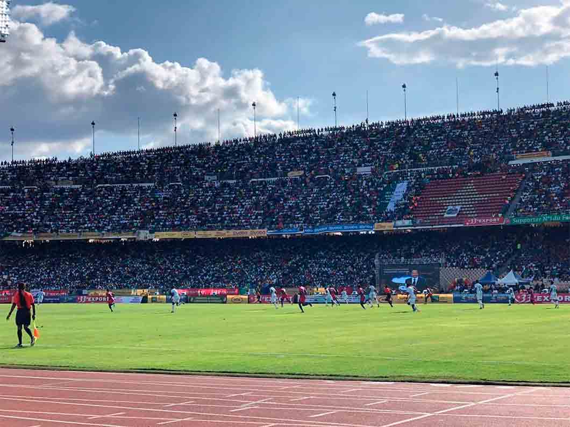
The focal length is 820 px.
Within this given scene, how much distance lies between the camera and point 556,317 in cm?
3922

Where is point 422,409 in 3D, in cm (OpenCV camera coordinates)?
(239, 341, 1422)

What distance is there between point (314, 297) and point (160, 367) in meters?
47.4

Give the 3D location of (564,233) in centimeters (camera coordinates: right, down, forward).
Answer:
(2483, 177, 7275)

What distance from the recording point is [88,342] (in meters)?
30.1

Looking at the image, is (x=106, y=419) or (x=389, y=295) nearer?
(x=106, y=419)

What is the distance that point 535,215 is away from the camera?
71.4 metres

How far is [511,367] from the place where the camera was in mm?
19688

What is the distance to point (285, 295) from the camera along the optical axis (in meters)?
58.4

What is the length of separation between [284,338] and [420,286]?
43.1m

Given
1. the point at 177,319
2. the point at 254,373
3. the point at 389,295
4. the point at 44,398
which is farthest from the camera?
the point at 389,295

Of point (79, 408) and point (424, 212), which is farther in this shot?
point (424, 212)

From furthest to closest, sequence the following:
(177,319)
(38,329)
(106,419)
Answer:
(177,319), (38,329), (106,419)

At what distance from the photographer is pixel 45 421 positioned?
13.8m

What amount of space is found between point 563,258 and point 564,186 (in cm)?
704

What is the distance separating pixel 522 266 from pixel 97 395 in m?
59.0

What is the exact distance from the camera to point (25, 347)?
92.0ft

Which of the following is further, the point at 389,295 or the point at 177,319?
the point at 389,295

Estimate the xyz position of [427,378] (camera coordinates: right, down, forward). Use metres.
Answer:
(3.17, 3.70, 18.27)

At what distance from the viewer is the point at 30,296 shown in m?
27.4

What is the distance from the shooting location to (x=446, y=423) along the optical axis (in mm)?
12852

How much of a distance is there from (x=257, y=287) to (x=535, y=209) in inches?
1066

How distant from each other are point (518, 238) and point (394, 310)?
1084 inches
